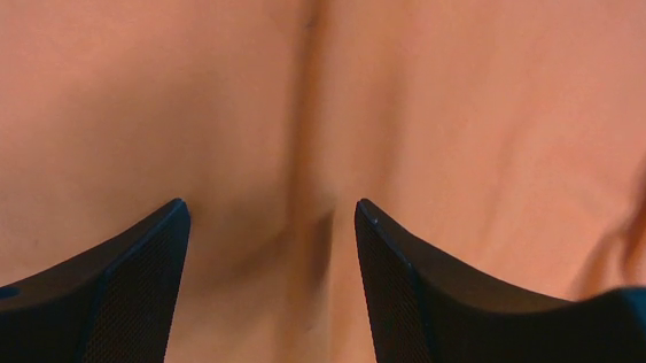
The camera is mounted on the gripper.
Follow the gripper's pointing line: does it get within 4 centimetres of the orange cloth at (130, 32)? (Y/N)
N
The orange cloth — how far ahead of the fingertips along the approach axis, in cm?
3.3 centimetres
